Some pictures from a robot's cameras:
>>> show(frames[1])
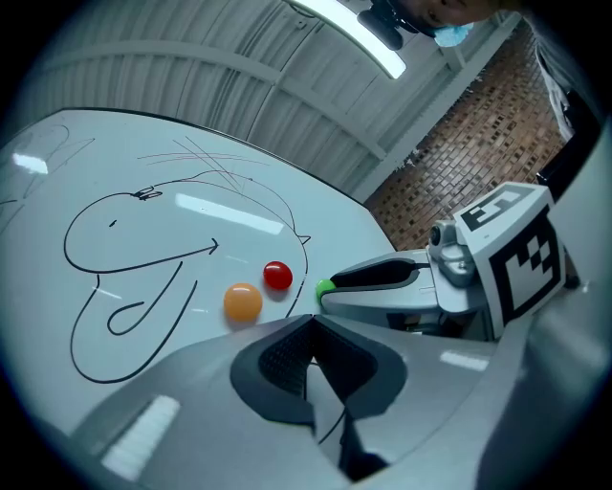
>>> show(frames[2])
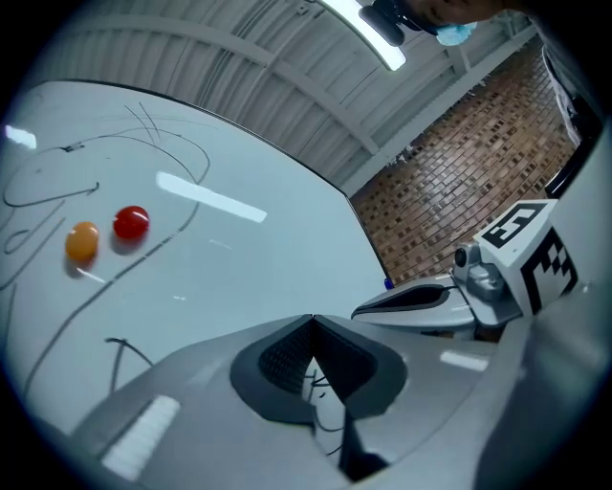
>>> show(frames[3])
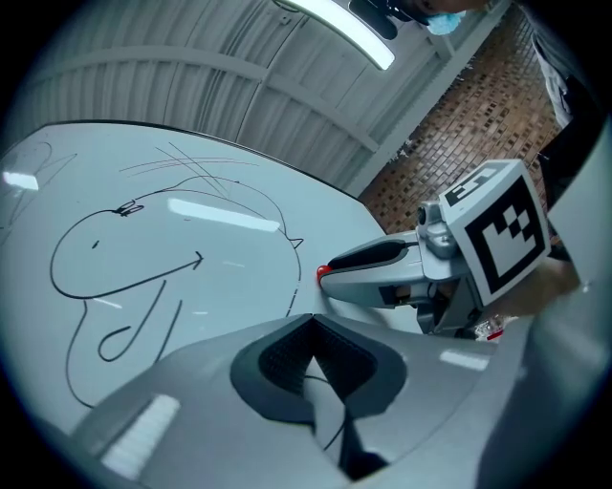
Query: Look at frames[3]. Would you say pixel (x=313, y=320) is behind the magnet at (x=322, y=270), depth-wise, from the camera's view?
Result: No
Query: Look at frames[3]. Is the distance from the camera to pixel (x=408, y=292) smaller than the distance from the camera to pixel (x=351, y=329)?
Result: No
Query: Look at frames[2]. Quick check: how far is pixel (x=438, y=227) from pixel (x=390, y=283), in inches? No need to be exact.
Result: 36 in
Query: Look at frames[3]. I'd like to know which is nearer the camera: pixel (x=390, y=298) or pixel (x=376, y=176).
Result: Pixel (x=390, y=298)
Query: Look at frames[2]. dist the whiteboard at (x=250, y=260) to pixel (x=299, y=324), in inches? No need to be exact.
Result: 3 in
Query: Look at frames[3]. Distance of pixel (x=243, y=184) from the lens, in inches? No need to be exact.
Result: 8 in
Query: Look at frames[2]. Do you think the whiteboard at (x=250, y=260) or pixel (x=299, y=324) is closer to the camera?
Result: Pixel (x=299, y=324)
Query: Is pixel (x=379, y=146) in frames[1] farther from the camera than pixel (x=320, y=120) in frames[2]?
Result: Yes
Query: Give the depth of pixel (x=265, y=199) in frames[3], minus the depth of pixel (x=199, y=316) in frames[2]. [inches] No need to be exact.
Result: 5 in
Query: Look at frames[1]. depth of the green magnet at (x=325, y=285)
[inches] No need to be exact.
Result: 6 in
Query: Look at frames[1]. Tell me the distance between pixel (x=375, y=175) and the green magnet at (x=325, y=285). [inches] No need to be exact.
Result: 68 in
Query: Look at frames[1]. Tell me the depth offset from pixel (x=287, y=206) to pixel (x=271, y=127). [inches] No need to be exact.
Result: 35 in
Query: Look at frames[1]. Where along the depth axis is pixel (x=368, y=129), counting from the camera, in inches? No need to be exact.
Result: 50 in
